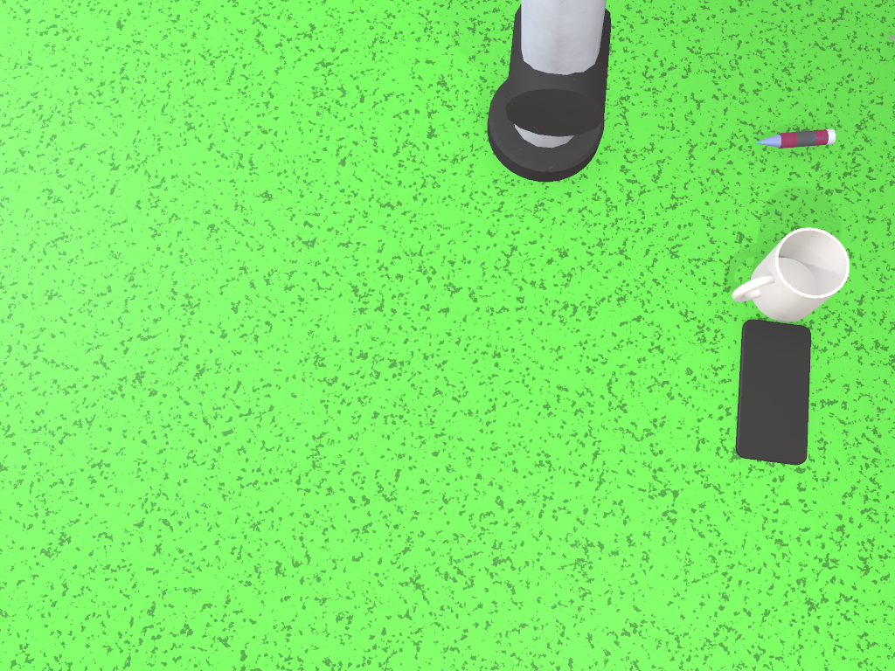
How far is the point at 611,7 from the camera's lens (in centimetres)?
123.1

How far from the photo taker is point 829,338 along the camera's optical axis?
1126mm

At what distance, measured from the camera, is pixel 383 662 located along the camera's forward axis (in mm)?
1028

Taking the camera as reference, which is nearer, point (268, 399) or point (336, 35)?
point (268, 399)

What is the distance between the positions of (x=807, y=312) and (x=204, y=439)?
0.649 meters

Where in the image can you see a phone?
(773,392)

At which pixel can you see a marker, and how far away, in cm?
(801, 139), 117.1 cm

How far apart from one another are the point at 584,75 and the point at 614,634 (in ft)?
1.814

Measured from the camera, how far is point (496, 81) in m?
1.202

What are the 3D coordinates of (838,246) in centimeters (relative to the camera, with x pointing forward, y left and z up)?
(106.5, -40.2, 9.1)

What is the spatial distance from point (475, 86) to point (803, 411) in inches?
20.26

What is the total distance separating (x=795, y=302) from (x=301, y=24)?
0.643 meters

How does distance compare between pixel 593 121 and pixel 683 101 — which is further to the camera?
pixel 683 101

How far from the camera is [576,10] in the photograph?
0.892 meters

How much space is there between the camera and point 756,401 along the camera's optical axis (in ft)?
3.601

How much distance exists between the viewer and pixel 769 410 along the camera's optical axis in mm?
1095

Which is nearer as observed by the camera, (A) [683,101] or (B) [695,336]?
(B) [695,336]

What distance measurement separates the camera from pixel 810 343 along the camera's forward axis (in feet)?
3.665

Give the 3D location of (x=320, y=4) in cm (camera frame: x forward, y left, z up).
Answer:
(122.5, 15.0, 39.1)
